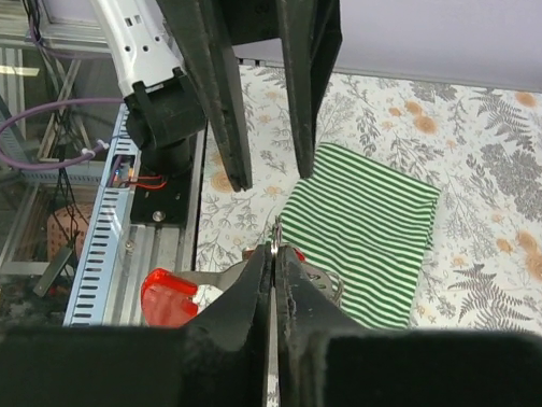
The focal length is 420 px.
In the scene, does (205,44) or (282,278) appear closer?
(282,278)

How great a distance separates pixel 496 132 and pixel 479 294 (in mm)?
318

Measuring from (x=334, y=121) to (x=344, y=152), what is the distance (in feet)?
0.270

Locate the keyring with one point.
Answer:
(276, 235)

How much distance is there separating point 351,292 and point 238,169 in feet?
1.258

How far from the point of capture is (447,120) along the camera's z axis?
71.0 cm

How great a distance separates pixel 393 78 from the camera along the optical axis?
2.484ft

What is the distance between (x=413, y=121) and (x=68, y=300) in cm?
57.2

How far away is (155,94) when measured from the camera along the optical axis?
45.4 cm

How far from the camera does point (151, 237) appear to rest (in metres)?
0.523

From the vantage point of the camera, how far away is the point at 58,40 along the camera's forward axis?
2.340 ft

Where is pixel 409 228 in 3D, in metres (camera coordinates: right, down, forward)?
(0.184, 0.034, 0.557)

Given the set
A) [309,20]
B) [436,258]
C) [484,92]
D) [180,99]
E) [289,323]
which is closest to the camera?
[289,323]

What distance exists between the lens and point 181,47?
144 mm

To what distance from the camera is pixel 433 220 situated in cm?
58.8

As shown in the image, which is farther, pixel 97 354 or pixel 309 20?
pixel 309 20

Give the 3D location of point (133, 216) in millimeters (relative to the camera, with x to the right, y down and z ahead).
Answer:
(-171, 17, 529)

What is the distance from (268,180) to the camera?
59.3 centimetres
